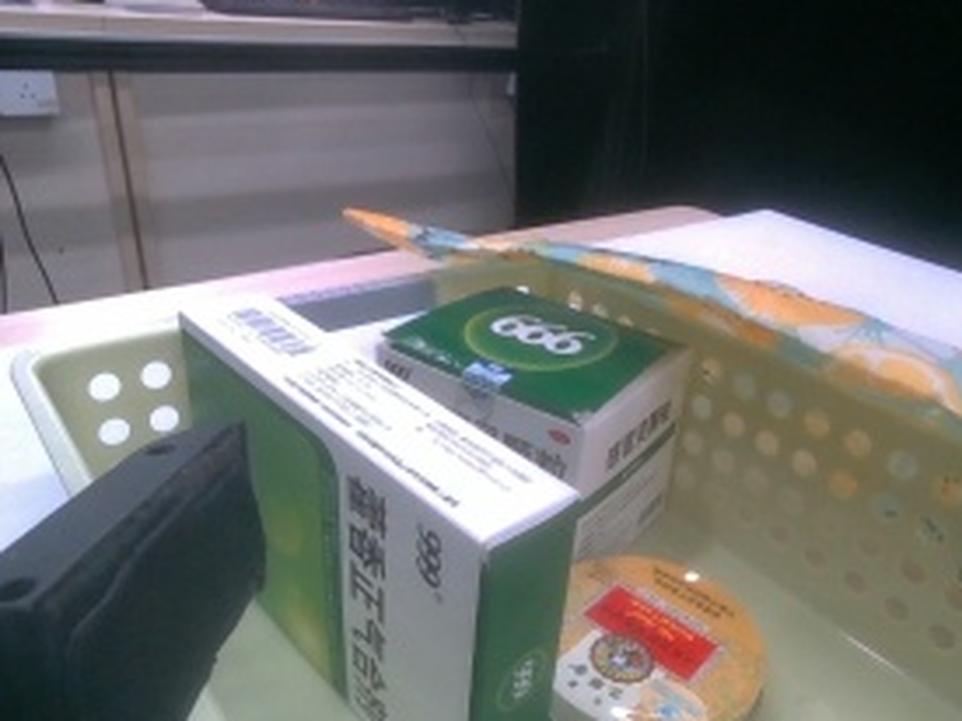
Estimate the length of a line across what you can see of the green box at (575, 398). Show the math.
Actual size ~ 10.7 cm
Opposite edges: (469, 294), (666, 488)
Size in the image = sqrt((666 - 469)**2 + (488 - 294)**2) = 276 px
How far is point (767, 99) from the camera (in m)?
1.17
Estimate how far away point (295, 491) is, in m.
0.20
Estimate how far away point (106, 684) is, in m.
0.06
